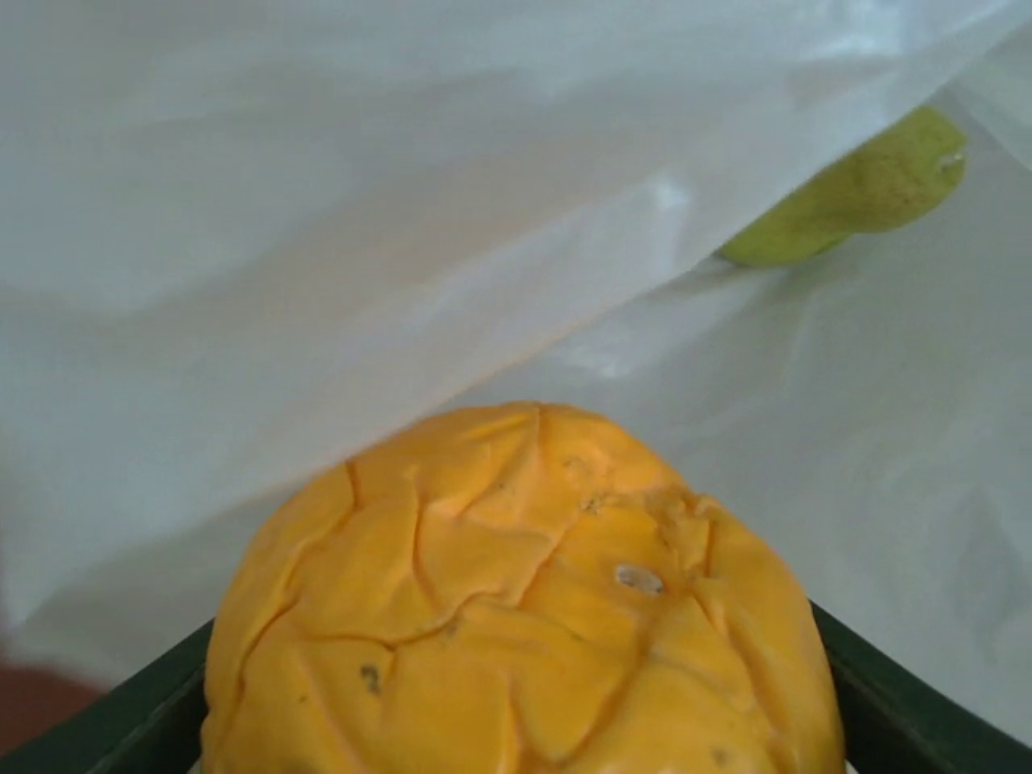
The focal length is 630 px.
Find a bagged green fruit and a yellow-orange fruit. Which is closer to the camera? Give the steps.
Bagged green fruit: pixel (853, 184), depth ≈ 18.5 cm
Yellow-orange fruit: pixel (524, 613), depth ≈ 6.7 cm
Depths: 6.7 < 18.5
Closer: yellow-orange fruit
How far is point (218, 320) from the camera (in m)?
0.180
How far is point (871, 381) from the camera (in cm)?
23.4
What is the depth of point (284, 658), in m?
0.064
